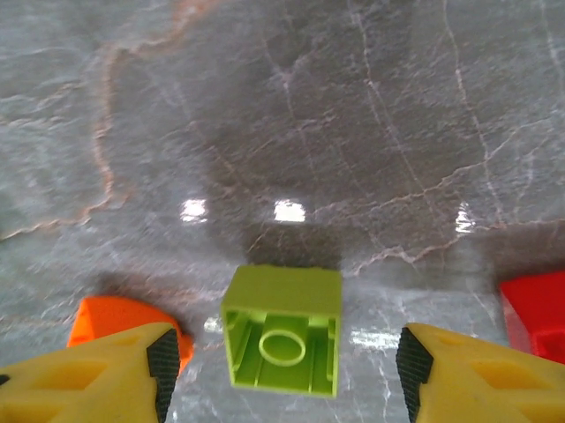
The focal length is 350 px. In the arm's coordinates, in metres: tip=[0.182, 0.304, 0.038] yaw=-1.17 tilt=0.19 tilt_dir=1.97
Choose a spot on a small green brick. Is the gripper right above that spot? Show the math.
Small green brick: pixel (282, 338)
Where the gripper would land: (287, 337)
Gap right in the image ≈ -0.002 m
Gap up in the image ≈ -0.003 m
Image right, in the arm's axes = (cos(yaw), sin(yaw)) = (cos(-1.17), sin(-1.17)) = (0.390, -0.921)
Image up, in the arm's axes = (-sin(yaw), cos(yaw)) = (0.921, 0.390)
Move = gap right × image right + gap up × image up = -0.002 × (0.390, -0.921) + (-0.003) × (0.921, 0.390) = (-0.004, 0.001) m
Target = tip + move = (0.182, 0.304) + (-0.004, 0.001) = (0.178, 0.305) m
Distance to move = √((-0.004)² + 0.001²) = 0.004 m
Lined up (within 0.02 m)? 0.004 < 0.02, so yes
